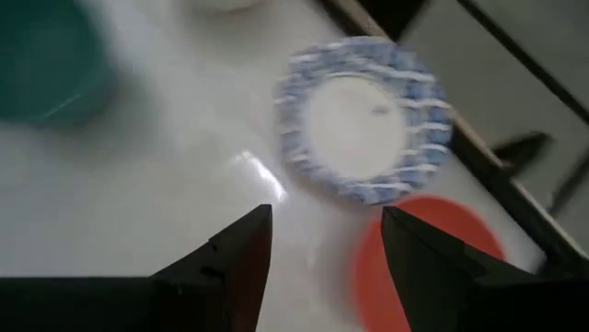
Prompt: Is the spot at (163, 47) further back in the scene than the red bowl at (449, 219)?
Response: yes

